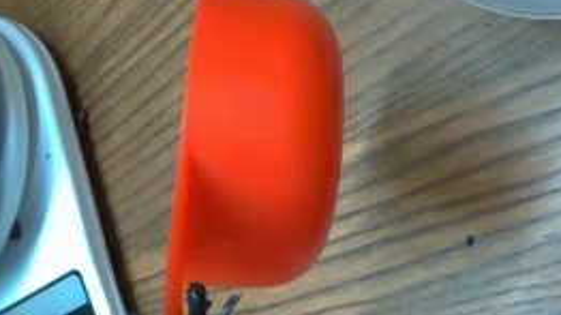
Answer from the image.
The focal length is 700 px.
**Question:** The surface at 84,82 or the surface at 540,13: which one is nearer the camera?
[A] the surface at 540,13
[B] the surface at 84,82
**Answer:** [A] the surface at 540,13

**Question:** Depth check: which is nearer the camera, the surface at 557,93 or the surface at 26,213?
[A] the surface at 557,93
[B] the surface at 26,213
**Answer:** [A] the surface at 557,93

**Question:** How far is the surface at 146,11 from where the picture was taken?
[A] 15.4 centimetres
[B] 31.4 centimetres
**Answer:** [B] 31.4 centimetres

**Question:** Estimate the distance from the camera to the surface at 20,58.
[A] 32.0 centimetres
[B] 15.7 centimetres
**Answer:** [A] 32.0 centimetres

